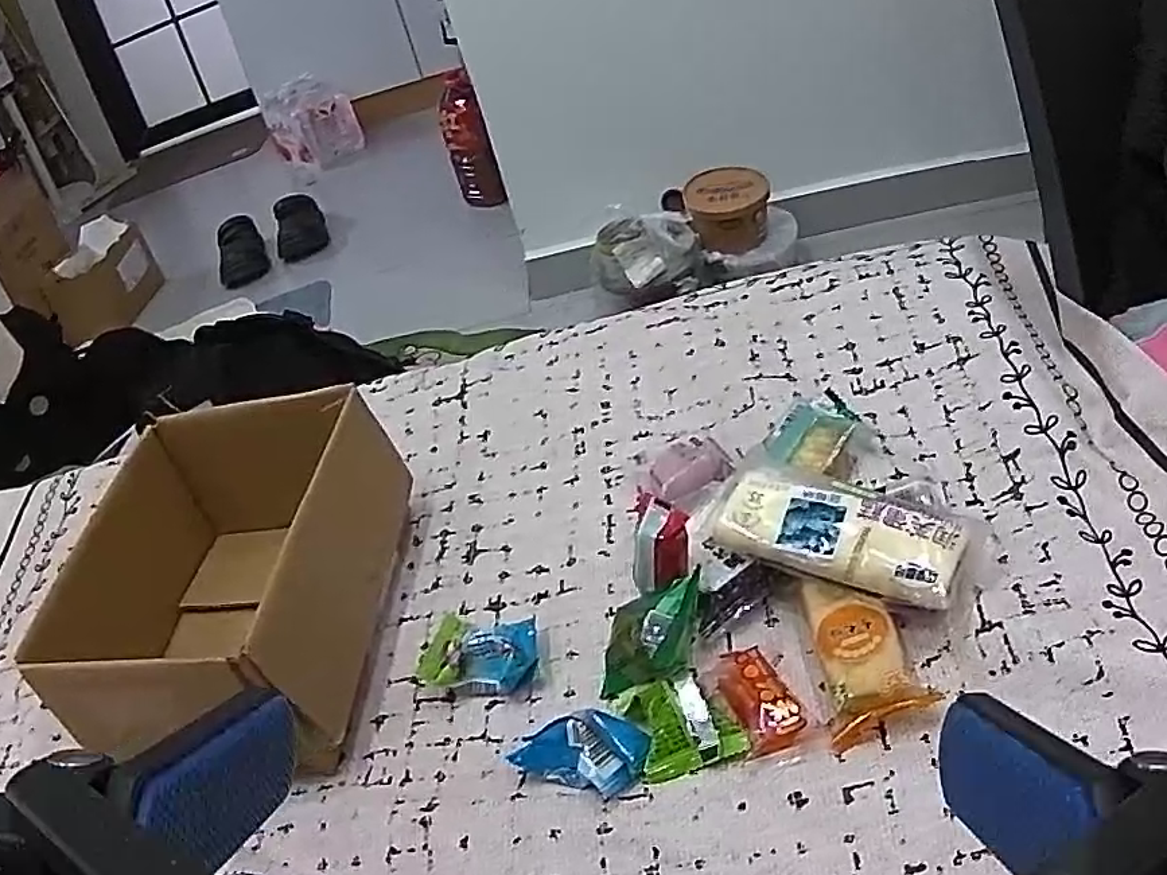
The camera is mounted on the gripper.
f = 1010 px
Prompt: If the robot picked up the blue-green packet near [482, 653], which horizontal direction would it need to carry it to reach the long white packet near [836, 541]?
A: right B: left
Response: A

Prompt: Is the blue packet near [580, 750] narrow enough to grasp if the fingers open to 7 cm?
A: No B: Yes
Response: B

Prompt: With the long white packet near [836, 541] as the fixed target, is the blue packet near [580, 750] moved down or up in the image?
A: up B: down
Response: A

Prompt: Across the image, toward the empty brown cardboard box near [331, 592], which way does the long white packet near [836, 541] need to go? Left or right?
A: right B: left
Response: B

Prompt: In this image, would the blue packet near [580, 750] be right or left of the long white packet near [836, 541]?
A: left B: right
Response: A

Prompt: To get the blue packet near [580, 750] to the empty brown cardboard box near [331, 592], which way does it have to go in the frame: down or up?
A: up B: down
Response: A

